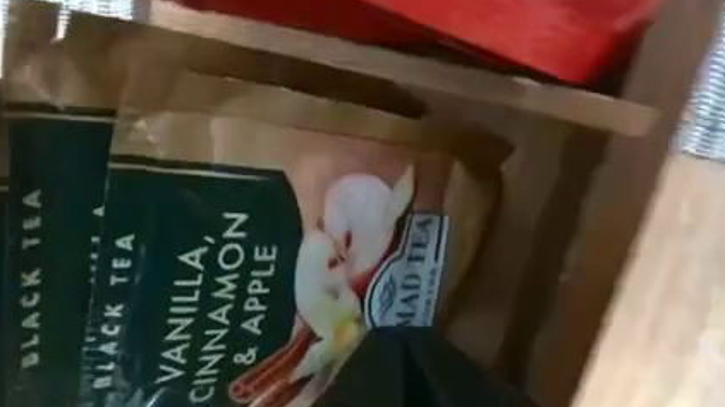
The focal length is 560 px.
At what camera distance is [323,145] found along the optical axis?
0.305 feet

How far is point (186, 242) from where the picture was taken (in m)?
0.087

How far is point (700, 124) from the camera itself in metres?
0.107

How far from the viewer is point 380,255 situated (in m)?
0.100

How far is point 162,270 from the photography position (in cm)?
8.7

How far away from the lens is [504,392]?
73mm

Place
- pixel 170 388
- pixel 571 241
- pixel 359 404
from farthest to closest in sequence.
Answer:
pixel 571 241 > pixel 170 388 > pixel 359 404

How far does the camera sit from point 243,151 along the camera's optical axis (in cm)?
8.7

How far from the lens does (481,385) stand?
0.076 metres

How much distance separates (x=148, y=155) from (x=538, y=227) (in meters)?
0.075

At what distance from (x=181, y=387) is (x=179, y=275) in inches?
0.80

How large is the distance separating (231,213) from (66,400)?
42 millimetres

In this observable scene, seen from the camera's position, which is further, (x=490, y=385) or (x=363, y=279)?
(x=363, y=279)

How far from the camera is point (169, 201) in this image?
0.280 ft

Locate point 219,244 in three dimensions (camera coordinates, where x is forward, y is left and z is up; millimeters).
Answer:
(89, 23, -7)

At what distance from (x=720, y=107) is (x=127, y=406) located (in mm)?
120

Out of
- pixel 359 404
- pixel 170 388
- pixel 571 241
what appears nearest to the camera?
pixel 359 404

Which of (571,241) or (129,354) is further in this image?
(571,241)

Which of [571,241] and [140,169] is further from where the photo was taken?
[571,241]

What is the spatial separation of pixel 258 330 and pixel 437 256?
3.6 cm

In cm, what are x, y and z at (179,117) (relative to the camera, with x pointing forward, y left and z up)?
(8.4, 2.8, 1.3)

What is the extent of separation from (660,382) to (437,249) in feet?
0.194

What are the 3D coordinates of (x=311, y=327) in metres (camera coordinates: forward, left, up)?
(0.098, 0.009, -0.022)
